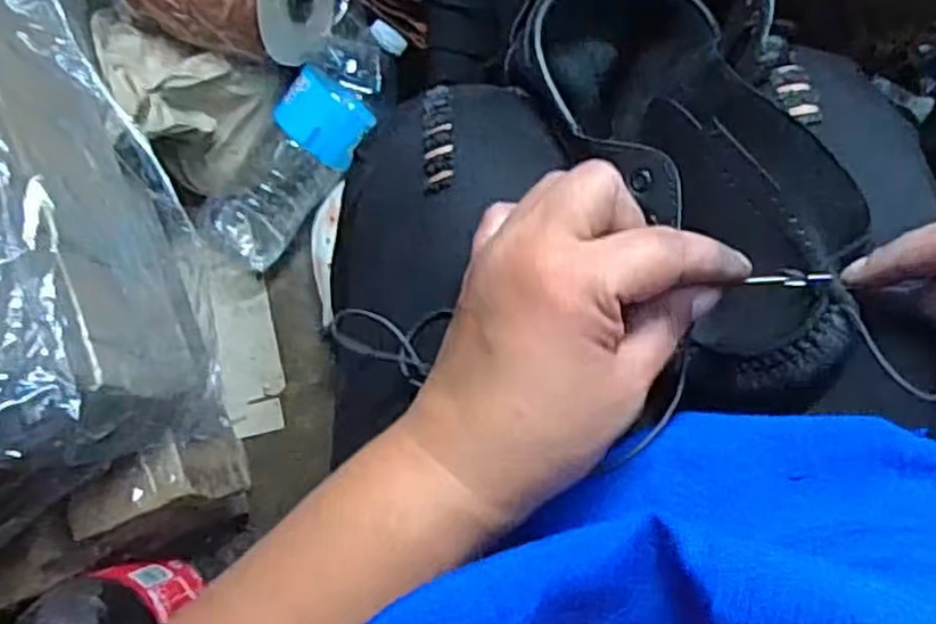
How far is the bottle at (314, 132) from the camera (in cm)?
71.9
